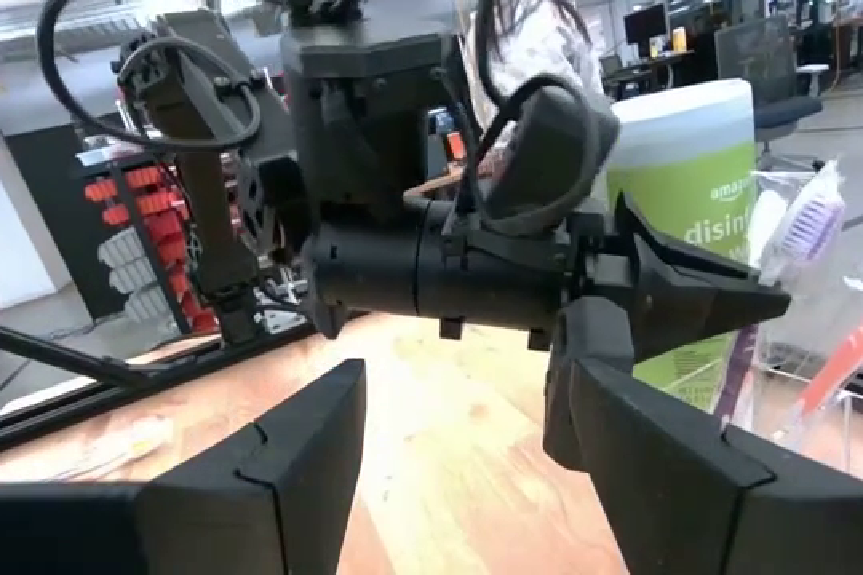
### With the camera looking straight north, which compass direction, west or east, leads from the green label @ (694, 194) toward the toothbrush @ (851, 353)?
east

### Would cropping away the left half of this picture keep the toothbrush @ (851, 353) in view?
yes

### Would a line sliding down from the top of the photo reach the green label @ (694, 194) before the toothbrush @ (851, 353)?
yes

